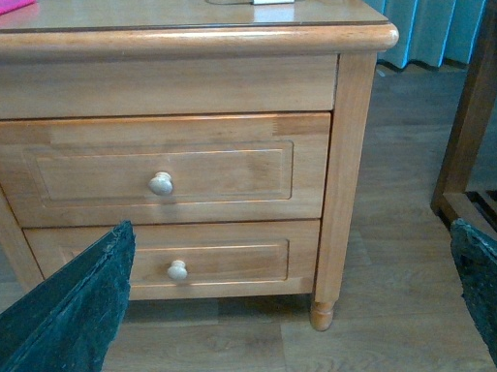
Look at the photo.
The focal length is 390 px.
[request] To group a napkin with the knob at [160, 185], which side of the photo, right or left, should it be placed on?
[reply] left
[request] Which side of the knob is its near side to the gripper, right or left, as the camera sees it?
[reply] right
